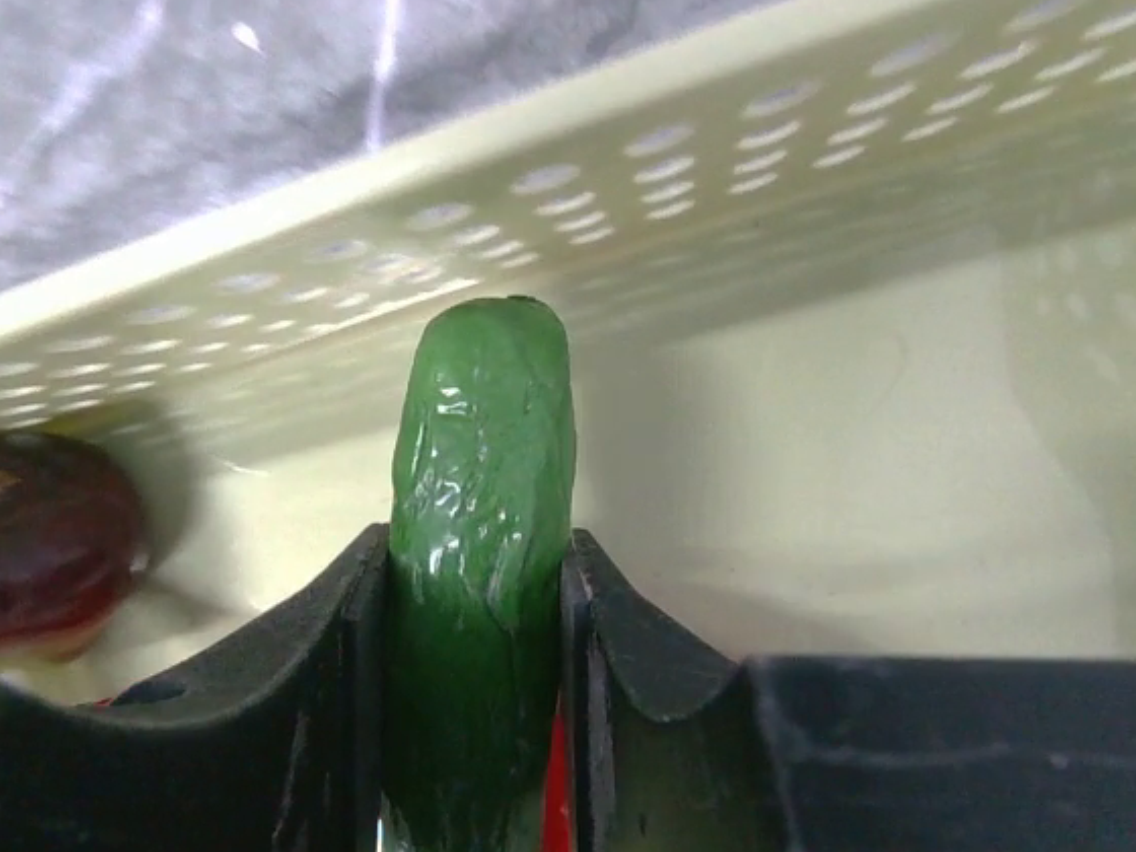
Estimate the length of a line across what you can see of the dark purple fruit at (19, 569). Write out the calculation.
Real span ≈ 4.5 cm
Endpoints: (19, 433), (19, 648)
Apparent span = 648 − 433 = 215 px
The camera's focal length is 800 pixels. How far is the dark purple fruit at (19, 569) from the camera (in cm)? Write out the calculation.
Distance = focal length × real span / apparent span = 800 × 4.5 / 215 = 16.7 cm
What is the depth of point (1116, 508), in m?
0.154
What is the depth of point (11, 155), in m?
0.195
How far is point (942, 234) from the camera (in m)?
0.152
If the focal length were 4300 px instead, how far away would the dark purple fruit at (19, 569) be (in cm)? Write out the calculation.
Distance = focal length × real span / apparent span = 4300 × 4.5 / 215 = 90.0 cm
